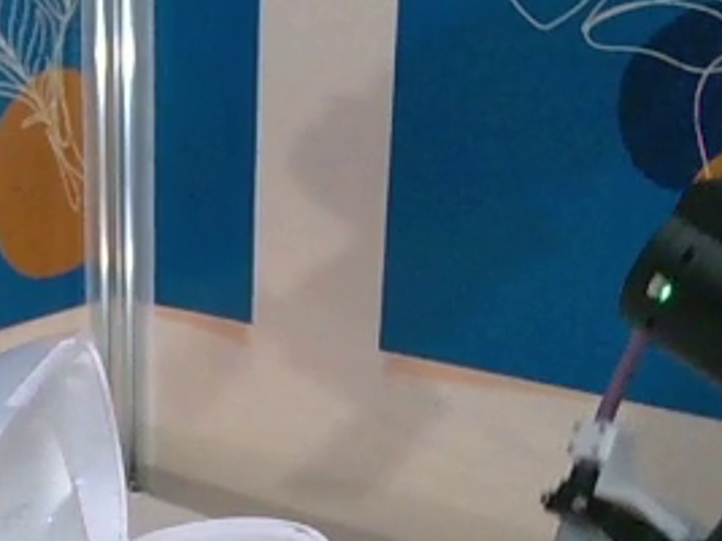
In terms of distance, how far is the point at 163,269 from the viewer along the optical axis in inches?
33.86

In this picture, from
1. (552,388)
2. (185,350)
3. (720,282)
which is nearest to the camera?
(720,282)

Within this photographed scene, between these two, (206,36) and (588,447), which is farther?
(206,36)

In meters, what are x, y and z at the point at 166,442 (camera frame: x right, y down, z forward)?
(-0.166, 0.146, 0.889)

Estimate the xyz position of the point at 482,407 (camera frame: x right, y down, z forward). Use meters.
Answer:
(0.081, 0.094, 0.741)

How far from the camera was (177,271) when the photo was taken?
85.4cm

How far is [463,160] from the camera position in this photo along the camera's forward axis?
0.720 metres

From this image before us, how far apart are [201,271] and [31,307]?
0.137 metres

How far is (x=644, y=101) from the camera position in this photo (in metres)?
0.657

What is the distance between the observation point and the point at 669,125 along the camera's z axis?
654 millimetres

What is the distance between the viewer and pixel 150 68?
831mm

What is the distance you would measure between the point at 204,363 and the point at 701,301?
1.755ft

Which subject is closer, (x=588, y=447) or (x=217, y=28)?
(x=588, y=447)

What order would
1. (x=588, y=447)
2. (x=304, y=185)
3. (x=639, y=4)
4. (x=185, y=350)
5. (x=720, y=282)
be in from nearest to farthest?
1. (x=720, y=282)
2. (x=588, y=447)
3. (x=639, y=4)
4. (x=304, y=185)
5. (x=185, y=350)

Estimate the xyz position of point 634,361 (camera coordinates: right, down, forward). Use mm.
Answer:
(108, 37, 444)

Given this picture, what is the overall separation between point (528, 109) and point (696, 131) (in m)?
0.102

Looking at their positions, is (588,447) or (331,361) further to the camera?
(331,361)

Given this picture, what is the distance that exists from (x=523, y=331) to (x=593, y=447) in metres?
0.289

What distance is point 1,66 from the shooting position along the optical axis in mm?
744

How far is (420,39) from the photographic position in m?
0.721

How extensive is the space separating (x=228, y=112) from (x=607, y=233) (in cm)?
29.6

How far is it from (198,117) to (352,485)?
1.000 feet

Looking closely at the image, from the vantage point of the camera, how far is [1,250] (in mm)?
766
